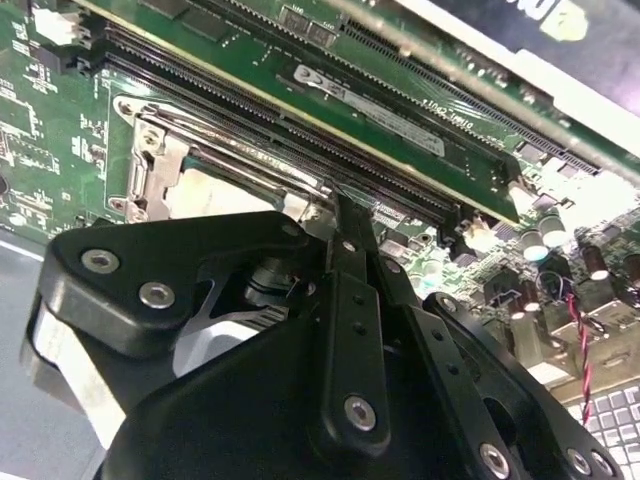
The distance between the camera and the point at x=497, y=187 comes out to 12 centimetres.
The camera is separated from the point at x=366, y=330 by 8 centimetres.
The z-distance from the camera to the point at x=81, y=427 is 18 centimetres.
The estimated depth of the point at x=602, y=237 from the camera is 15 centimetres.
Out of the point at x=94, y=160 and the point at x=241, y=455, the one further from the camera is the point at x=94, y=160.
